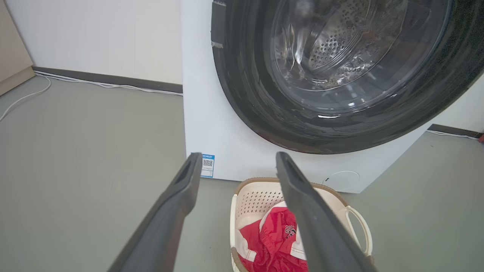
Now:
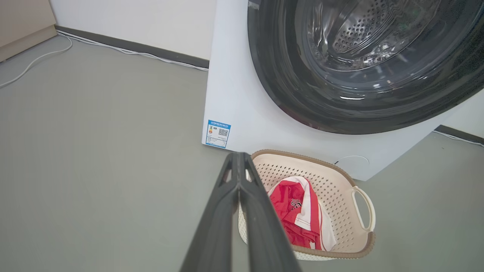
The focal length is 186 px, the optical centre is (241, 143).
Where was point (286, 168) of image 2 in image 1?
[276, 193]
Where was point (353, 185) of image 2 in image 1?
[345, 205]
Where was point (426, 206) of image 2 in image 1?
[425, 211]
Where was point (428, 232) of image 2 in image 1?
[432, 239]
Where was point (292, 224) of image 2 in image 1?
[288, 255]
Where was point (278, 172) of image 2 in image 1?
[269, 198]
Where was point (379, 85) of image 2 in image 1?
[353, 104]
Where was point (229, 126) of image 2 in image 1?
[213, 156]
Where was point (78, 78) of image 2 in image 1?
[56, 119]
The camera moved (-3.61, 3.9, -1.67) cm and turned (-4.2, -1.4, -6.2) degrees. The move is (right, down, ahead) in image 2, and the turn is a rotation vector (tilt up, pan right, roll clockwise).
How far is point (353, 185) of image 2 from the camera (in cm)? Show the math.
Match in image 1: (345, 205)
Lens distortion: small
Without the rotation = (345, 205) rotated by (4.2, 1.4, 6.2) degrees = (342, 202)
Parallax in y = 202 - 185 = 17 px
Pixels from centre = 202 - 143 = 59 px
Depth = (focal length * move down - pixels from centre * move ahead) / parallax = (186 * 3.9 - 59 * (-1.67)) / 17 = (725.4 - (-98.53)) / 17 = 823.93 / 17 = 48.5 cm
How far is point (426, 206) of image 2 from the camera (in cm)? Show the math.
Match in image 1: (425, 211)
Lens distortion: too large to triangulate
Depth by eye ~ 70.7 cm
